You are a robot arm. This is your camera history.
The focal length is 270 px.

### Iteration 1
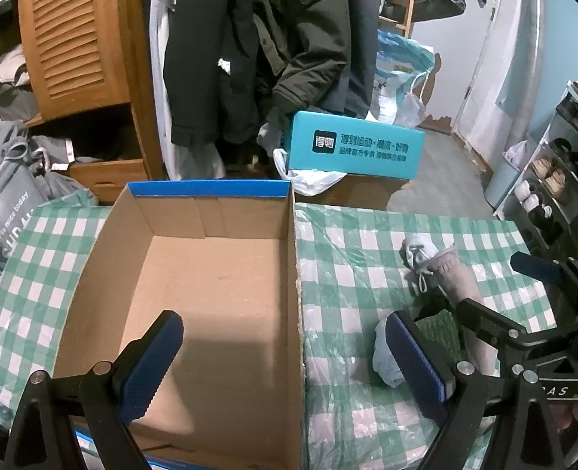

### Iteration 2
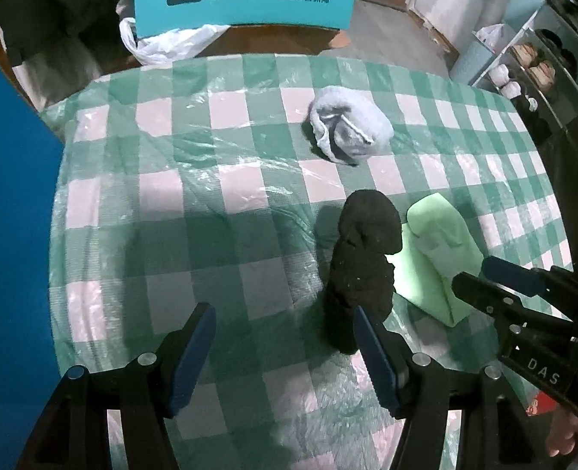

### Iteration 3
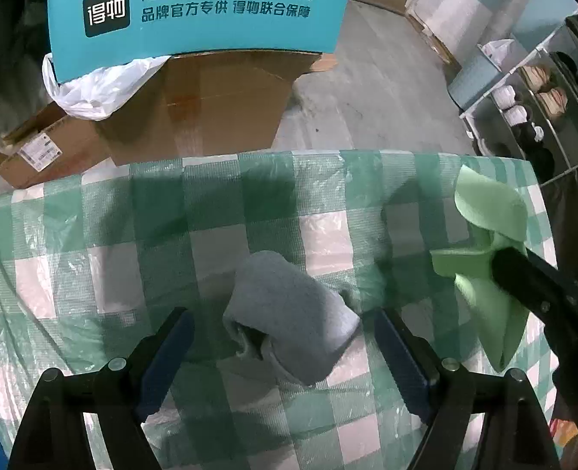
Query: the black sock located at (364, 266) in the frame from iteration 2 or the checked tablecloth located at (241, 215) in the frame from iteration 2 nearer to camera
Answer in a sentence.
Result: The black sock located at (364, 266) in the frame from iteration 2 and the checked tablecloth located at (241, 215) in the frame from iteration 2 differ in depth, and the closer of them is the black sock.
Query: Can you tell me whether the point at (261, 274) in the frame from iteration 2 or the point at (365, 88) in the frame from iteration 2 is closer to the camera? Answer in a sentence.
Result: Comparing how far the point at (261, 274) in the frame from iteration 2 and the point at (365, 88) in the frame from iteration 2 are from the camera, the nearer is the point at (261, 274) in the frame from iteration 2.
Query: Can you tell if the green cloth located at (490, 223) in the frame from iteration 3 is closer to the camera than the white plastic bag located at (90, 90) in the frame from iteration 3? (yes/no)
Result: yes
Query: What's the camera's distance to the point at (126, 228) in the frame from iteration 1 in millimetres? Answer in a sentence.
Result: The point at (126, 228) in the frame from iteration 1 sits 305 mm from the camera.
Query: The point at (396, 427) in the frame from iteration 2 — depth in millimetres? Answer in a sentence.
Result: Looking through the camera, the point at (396, 427) in the frame from iteration 2 is about 141 mm away.
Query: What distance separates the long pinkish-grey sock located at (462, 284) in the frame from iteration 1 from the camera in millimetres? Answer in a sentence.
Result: The estimated depth of the long pinkish-grey sock located at (462, 284) in the frame from iteration 1 from the camera is 296 mm.
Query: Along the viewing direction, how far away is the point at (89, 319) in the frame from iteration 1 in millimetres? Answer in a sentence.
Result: Along the camera's viewing axis, the point at (89, 319) in the frame from iteration 1 is 215 mm out.
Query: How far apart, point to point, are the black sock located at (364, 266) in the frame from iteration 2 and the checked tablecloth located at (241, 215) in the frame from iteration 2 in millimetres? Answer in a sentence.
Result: The distance from the black sock located at (364, 266) in the frame from iteration 2 to the checked tablecloth located at (241, 215) in the frame from iteration 2 is 84 mm.
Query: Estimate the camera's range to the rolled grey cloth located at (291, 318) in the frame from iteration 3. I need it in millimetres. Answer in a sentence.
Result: Seen from the camera, the rolled grey cloth located at (291, 318) in the frame from iteration 3 lies at a depth of 97 mm.
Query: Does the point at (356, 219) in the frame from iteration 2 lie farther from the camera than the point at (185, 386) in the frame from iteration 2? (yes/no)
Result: yes
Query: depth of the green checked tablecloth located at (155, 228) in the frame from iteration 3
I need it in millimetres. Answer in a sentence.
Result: Along the camera's viewing axis, the green checked tablecloth located at (155, 228) in the frame from iteration 3 is 122 mm out.
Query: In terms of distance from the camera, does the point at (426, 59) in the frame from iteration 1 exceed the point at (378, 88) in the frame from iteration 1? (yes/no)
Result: no
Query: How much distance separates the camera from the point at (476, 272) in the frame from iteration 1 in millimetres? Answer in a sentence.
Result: Seen from the camera, the point at (476, 272) in the frame from iteration 1 lies at a depth of 410 mm.
